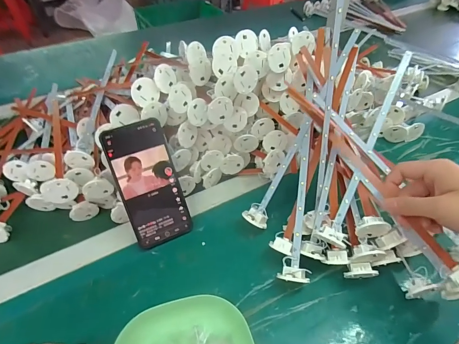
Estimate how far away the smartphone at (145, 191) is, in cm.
40.4
